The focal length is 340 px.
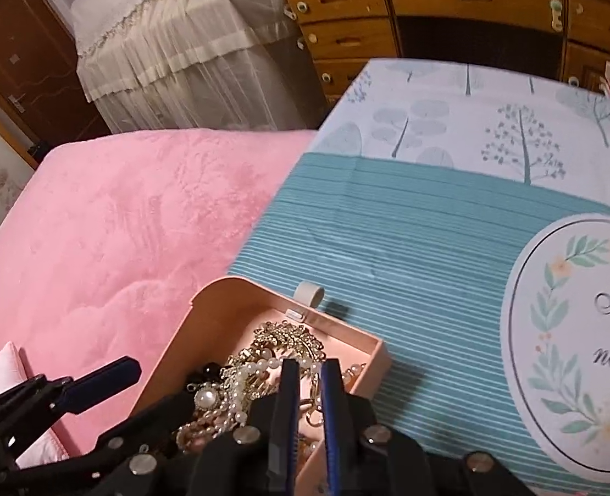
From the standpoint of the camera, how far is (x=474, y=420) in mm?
165

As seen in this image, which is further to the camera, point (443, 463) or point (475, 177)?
point (475, 177)

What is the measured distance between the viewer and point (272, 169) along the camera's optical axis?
55.6 centimetres

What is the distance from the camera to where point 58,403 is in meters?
0.134

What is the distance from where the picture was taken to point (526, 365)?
0.170 meters

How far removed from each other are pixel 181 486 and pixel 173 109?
1.674 m

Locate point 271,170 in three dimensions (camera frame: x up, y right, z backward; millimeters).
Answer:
(130, -56, -554)

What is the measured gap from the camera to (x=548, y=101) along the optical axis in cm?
28.8

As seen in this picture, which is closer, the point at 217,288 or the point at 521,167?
the point at 217,288

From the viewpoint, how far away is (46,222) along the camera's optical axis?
2.842 feet

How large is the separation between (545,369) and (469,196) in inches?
5.94

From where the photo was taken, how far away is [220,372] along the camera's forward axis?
22.9 cm

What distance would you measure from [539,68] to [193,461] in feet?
3.589

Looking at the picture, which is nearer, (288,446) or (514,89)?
(288,446)

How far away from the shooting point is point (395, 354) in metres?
0.207

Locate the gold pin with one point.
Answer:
(313, 416)

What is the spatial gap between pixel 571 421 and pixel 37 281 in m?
1.048

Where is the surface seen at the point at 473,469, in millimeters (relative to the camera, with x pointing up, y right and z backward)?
(-49, 39, -57)
